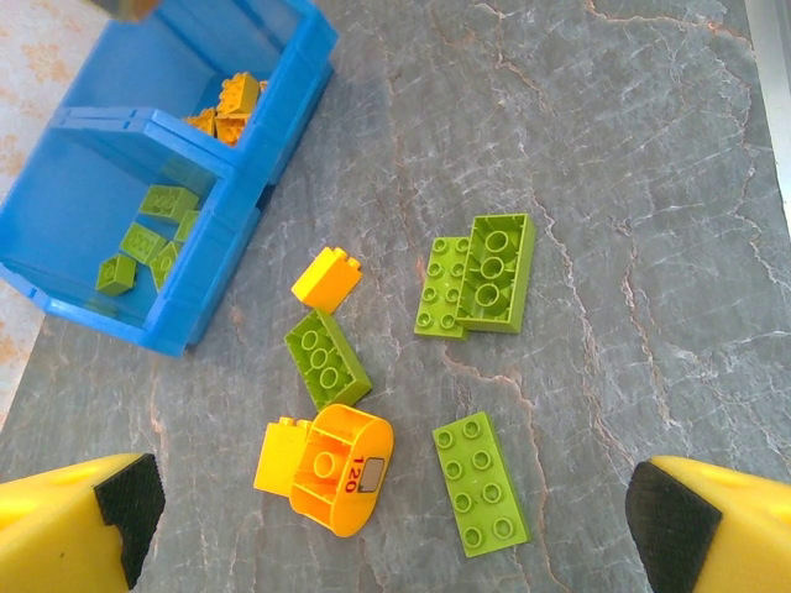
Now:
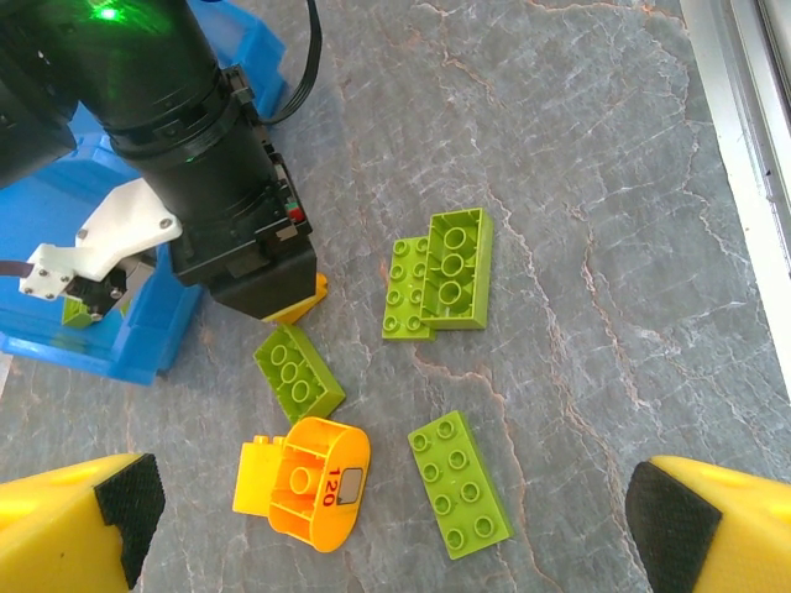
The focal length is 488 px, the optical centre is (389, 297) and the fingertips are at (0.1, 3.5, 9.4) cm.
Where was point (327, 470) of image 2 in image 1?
[352, 457]
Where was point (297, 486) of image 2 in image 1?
[320, 470]
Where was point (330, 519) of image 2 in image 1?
[350, 505]
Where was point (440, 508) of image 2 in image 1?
[460, 505]
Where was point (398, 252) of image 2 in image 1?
[437, 250]
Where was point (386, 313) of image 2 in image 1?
[420, 309]
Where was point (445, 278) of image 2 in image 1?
[483, 280]
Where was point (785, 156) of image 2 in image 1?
out of view
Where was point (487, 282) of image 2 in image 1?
[525, 288]
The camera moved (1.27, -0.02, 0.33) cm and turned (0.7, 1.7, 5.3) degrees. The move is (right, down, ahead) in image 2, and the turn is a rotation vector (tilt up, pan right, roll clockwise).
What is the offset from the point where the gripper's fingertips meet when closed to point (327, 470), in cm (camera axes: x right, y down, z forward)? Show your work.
In image 1: (352, 457)
Lens distortion: small
With the camera's turn undone = (352, 457) rotated by (-0.7, -1.7, -5.3) degrees = (353, 467)
Parallax in x = 353 - 327 = 26 px
Pixels from centre = 353 - 389 = -36 px
Depth = (focal length × move right - pixels from centre × move ahead) / parallax = (488 × 1.27 - (-36) × 0.33) / 26 = (619.76 - (-11.88)) / 26 = 631.64 / 26 = 24.3 cm
Right of the camera = (x - centre x) × depth / focal length = (327 - 389) × 24.3 / 488 = -3.1 cm
Down from the camera = (y - centre y) × depth / focal length = (470 - 297) × 24.3 / 488 = 8.6 cm
Offset = (right, down, depth) - fingertips = (-3.1, 8.6, 24.3) - (0.1, 3.5, 9.4) = (-3.2, 5.1, 14.9) cm
If I closed now, would that point be between the fingertips? no
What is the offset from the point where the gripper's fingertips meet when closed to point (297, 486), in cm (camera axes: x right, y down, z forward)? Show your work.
In image 1: (320, 470)
Lens distortion: small
With the camera's turn undone = (320, 470) rotated by (-0.7, -1.7, -5.3) degrees = (322, 484)
Parallax in x = 322 - 297 = 25 px
Pixels from centre = 322 - 389 = -67 px
Depth = (focal length × move right - pixels from centre × move ahead) / parallax = (488 × 1.27 - (-67) × 0.33) / 25 = (619.76 - (-22.11)) / 25 = 641.87 / 25 = 25.7 cm
Right of the camera = (x - centre x) × depth / focal length = (297 - 389) × 25.7 / 488 = -4.8 cm
Down from the camera = (y - centre y) × depth / focal length = (486 - 297) × 25.7 / 488 = 10.0 cm
Offset = (right, down, depth) - fingertips = (-4.8, 10.0, 25.7) - (0.1, 3.5, 9.4) = (-4.9, 6.5, 16.3) cm
If I closed now, would that point be between the fingertips? no
